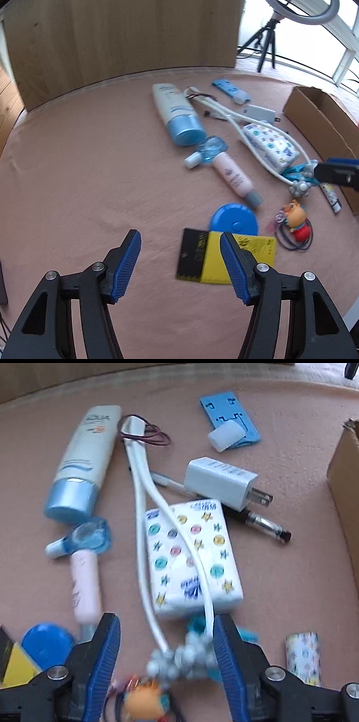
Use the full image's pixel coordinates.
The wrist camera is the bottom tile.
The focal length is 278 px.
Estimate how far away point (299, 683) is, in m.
0.070
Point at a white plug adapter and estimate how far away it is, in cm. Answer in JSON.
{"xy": [220, 482], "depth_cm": 17.8}
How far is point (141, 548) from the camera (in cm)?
18.1
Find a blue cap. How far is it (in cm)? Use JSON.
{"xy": [48, 645], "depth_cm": 17.5}
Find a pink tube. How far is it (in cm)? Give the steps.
Position in the image: (86, 581)
Edge pixels: (71, 597), (101, 594)
Size in the image = sqrt((101 - 71)^2 + (597 - 594)^2) = 30 px
True size ≈ 2.0 cm
Depth = focal length * true size / size in the image = 278 * 2.0 / 30 = 18.5 cm
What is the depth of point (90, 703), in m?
0.069
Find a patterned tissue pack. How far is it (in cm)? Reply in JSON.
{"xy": [177, 567], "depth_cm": 15.8}
